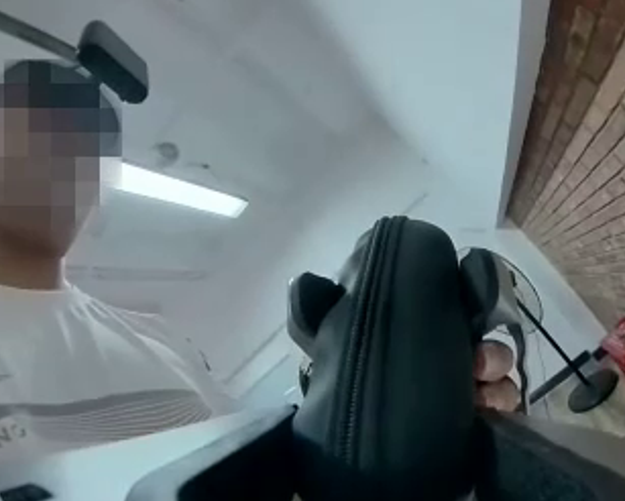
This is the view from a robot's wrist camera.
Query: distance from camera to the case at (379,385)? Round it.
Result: Roughly 3 inches
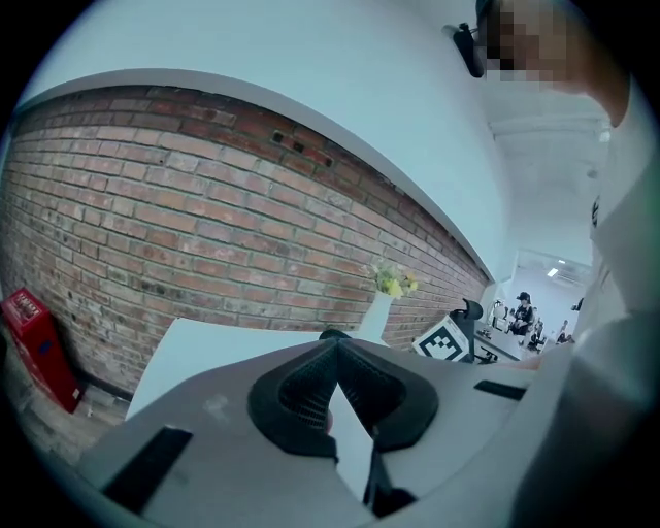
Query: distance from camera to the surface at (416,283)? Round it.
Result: Roughly 22 inches
